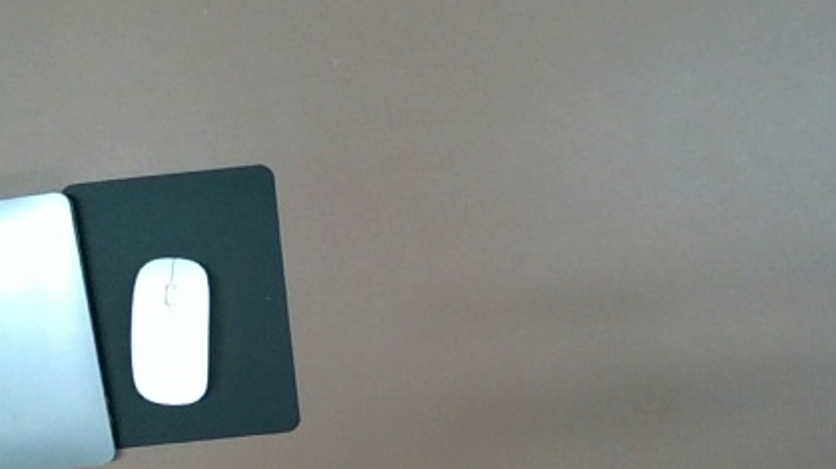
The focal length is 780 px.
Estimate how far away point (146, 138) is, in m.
0.579
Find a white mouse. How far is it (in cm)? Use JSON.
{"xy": [172, 290], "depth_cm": 57.9}
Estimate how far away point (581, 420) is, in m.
0.618
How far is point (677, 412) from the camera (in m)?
0.618
